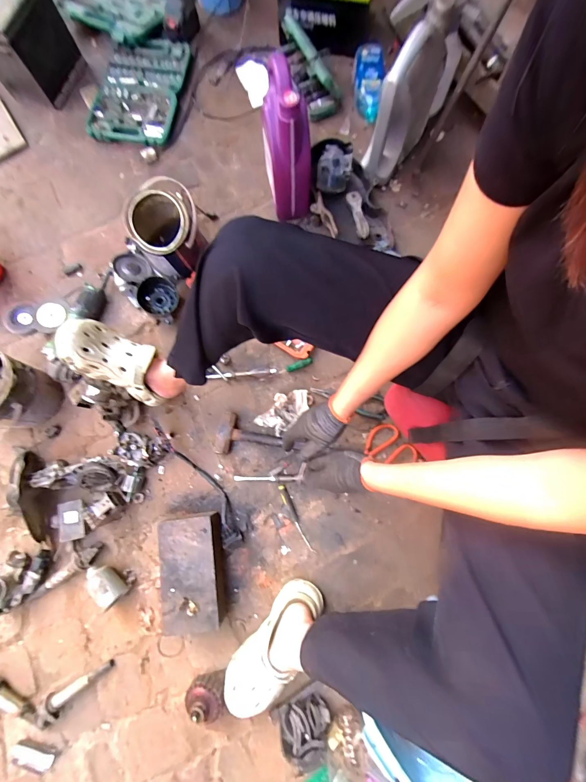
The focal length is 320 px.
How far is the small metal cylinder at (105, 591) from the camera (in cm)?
68.8
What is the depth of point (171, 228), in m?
0.704
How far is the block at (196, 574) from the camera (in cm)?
70.0
